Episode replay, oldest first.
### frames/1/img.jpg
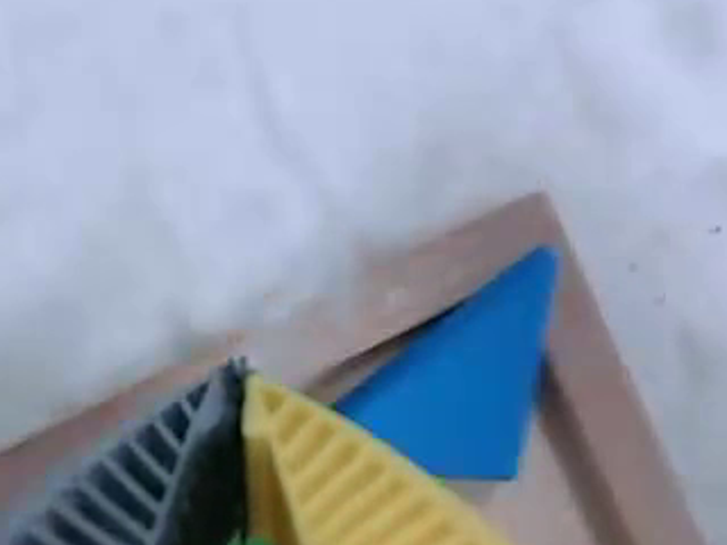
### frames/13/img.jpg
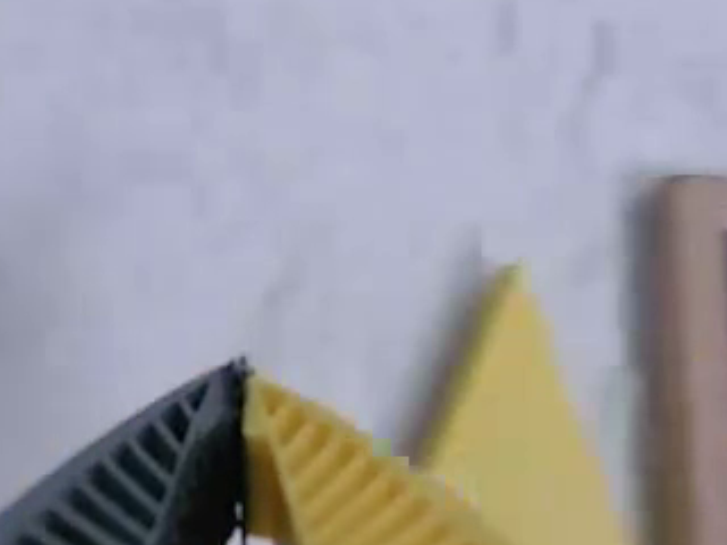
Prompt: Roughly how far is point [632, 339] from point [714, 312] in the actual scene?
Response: Around 1.4 centimeters.

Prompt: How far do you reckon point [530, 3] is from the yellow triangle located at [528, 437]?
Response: I get 7.8 centimeters.

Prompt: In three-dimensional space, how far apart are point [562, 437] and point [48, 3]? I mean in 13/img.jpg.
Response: approx 11.6 centimeters

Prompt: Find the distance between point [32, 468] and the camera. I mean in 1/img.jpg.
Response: The depth is 14.5 centimeters.

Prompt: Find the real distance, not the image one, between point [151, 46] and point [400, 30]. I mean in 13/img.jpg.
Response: ~4.5 centimeters

